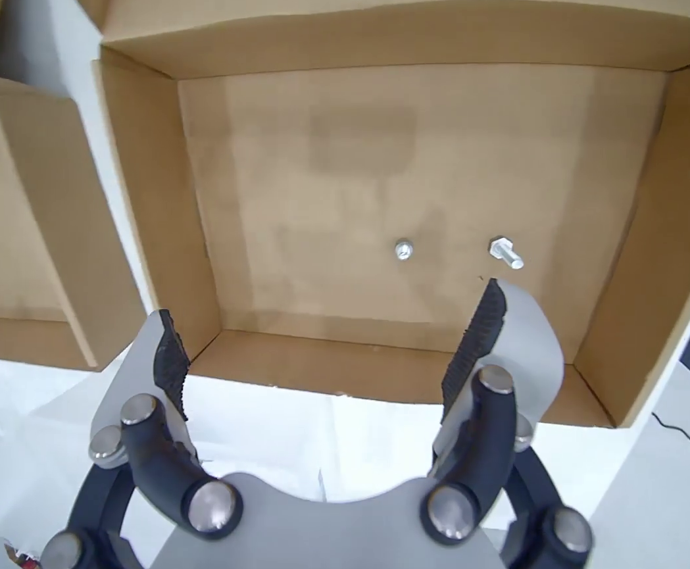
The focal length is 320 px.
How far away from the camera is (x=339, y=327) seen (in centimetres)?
27.0

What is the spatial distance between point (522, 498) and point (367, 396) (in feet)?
0.46

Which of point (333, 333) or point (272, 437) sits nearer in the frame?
point (333, 333)

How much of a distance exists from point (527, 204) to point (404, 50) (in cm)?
11.9

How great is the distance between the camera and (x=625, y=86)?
6.71 inches

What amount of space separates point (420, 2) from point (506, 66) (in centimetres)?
8.1

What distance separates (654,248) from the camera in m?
0.17

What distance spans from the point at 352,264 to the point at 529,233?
0.12 metres

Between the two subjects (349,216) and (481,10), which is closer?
(481,10)

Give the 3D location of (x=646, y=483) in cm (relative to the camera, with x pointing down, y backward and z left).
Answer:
(23.1, -33.9, -35.1)

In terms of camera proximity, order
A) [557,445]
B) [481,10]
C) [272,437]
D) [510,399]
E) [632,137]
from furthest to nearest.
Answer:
[272,437]
[557,445]
[632,137]
[481,10]
[510,399]

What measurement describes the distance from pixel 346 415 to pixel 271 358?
124mm

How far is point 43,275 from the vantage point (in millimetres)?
300

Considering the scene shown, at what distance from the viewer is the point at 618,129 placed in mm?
179

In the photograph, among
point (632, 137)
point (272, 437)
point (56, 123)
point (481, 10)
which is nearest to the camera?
point (481, 10)

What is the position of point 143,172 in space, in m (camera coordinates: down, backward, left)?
(-0.070, -0.193, 0.128)

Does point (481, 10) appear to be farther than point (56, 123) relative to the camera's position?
No

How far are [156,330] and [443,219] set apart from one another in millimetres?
184

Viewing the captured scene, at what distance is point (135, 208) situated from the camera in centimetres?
18.9

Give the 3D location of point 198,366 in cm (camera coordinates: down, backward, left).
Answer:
(6.4, -24.0, 11.7)

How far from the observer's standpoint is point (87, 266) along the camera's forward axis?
0.817ft

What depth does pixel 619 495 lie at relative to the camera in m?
0.36

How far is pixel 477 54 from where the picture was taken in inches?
6.63
